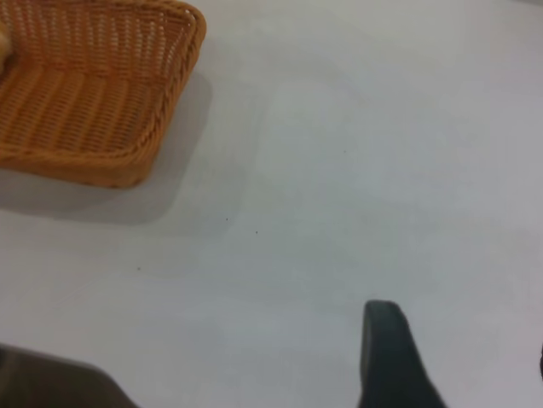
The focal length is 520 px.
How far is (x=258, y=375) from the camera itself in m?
0.41

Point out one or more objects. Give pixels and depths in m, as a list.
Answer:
- basket [93,93]: 0.542 m

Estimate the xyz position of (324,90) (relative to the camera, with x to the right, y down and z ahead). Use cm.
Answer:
(5.9, -12.5, 57.8)

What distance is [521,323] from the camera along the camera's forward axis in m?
0.45

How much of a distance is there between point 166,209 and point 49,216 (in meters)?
0.10

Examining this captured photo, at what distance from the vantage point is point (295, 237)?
480 mm

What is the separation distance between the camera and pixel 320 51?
0.61 meters

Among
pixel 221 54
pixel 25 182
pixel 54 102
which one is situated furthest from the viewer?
pixel 221 54

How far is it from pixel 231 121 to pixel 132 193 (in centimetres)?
13.0

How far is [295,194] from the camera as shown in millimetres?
505

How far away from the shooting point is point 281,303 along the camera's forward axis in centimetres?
44.6

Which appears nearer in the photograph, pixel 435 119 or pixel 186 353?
pixel 186 353

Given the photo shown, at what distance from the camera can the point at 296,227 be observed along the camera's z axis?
486mm

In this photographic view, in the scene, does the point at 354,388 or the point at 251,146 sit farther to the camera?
the point at 251,146

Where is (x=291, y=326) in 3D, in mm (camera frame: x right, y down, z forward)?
(16, 103, 436)

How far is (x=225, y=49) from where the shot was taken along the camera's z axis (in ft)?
1.97

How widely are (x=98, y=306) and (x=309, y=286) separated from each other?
17.9 centimetres

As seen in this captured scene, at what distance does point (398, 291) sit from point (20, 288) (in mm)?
323
